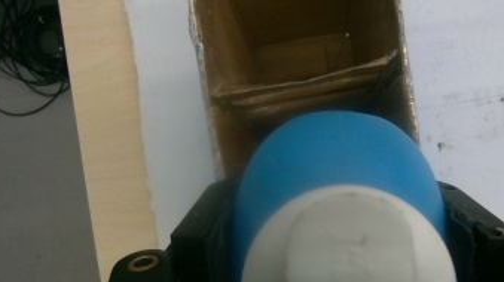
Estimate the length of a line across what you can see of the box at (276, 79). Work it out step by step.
Real size ≈ 10.5 cm
Endpoints: (204, 89), (406, 62)
Apparent size = √((406 - 204)² + (89 - 62)²) = 204 px
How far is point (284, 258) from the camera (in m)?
0.061
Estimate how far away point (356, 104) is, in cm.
24.0
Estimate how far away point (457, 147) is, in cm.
32.1
